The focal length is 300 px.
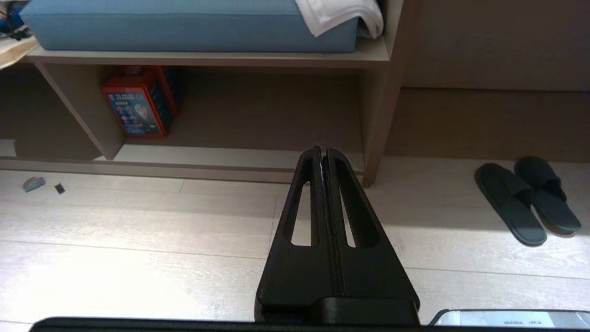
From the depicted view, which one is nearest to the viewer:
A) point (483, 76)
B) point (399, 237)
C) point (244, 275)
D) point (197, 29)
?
point (197, 29)

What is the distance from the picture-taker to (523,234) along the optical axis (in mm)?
800

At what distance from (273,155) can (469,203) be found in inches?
23.63

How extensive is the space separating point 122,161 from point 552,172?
1.298 m

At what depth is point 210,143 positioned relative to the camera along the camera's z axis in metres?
0.963

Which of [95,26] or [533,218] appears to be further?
[533,218]

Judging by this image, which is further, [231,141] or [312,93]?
[312,93]

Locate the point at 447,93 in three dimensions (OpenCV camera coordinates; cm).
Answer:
(60.2, -30.1, 120.3)

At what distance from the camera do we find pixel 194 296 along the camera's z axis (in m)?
0.728

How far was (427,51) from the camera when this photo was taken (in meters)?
1.115

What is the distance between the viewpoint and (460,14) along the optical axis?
3.319 feet

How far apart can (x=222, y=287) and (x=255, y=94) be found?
682 millimetres

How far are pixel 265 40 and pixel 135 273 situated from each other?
0.658 metres

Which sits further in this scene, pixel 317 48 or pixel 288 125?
pixel 288 125

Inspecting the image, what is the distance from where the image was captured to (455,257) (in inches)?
30.60

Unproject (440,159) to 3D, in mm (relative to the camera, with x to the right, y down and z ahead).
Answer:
(473, -31, 990)

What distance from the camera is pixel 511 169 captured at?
37.60 inches

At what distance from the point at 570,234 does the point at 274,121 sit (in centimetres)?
90.9

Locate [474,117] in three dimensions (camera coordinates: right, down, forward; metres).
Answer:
(0.656, -0.191, 1.113)

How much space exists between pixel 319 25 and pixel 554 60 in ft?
3.445

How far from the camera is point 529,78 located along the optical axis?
1.159 m

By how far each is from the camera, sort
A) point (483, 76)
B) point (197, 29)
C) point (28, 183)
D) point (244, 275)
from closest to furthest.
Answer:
1. point (197, 29)
2. point (244, 275)
3. point (28, 183)
4. point (483, 76)

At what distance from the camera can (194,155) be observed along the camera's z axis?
93.3 centimetres
